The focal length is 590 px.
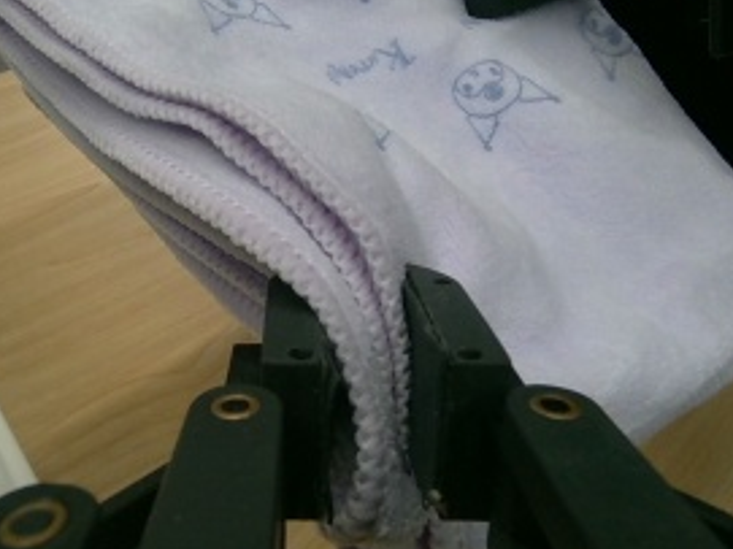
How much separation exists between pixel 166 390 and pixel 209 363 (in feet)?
0.079

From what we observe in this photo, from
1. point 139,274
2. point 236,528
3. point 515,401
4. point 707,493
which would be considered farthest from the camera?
point 139,274

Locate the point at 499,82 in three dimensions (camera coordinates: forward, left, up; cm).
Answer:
(17.5, -3.7, 5.5)

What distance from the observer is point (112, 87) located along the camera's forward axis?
105 millimetres

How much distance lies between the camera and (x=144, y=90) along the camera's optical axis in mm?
103

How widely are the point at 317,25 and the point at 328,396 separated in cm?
12.4

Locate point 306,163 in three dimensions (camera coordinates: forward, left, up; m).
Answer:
(0.097, 0.010, 0.018)

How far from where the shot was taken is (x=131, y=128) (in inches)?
4.19

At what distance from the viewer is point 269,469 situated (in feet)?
0.193

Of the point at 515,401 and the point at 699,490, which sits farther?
the point at 699,490

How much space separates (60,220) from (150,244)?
0.061 meters

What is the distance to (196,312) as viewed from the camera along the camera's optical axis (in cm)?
29.7

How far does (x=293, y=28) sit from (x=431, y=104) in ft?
0.145

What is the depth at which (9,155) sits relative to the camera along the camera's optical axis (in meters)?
0.373

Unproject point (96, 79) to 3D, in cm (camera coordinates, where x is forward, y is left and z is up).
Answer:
(10.7, 5.2, 3.7)

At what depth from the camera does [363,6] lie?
17.5 centimetres

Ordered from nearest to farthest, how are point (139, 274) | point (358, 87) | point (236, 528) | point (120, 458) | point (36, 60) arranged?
1. point (236, 528)
2. point (36, 60)
3. point (358, 87)
4. point (120, 458)
5. point (139, 274)

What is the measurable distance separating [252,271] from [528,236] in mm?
69

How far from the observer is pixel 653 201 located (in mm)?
173

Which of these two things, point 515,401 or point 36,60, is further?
point 36,60

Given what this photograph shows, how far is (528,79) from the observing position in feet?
0.583

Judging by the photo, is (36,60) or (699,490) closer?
(36,60)

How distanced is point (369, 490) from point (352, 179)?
0.167 ft
